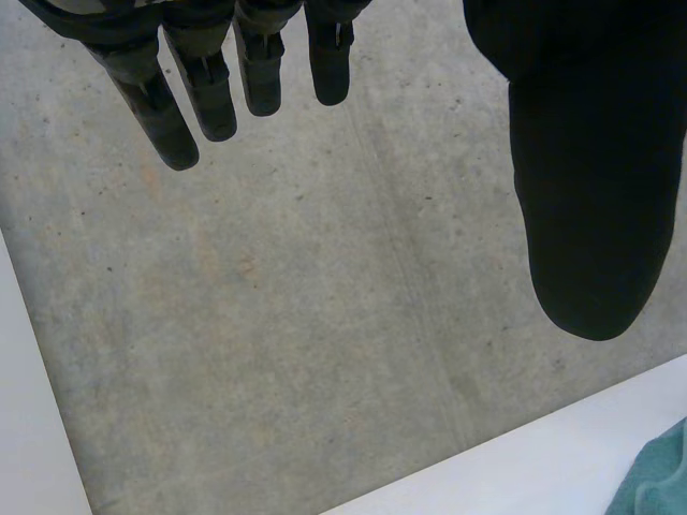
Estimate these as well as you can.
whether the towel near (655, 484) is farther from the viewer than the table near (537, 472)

no

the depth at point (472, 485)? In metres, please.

Looks like 0.607 metres.

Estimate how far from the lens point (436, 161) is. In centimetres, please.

Approximately 73.0 centimetres.

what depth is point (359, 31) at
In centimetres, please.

Approximately 71.9 centimetres.

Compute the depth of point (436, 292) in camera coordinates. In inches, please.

About 28.2 inches from the camera.

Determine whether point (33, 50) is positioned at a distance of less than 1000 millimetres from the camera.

yes

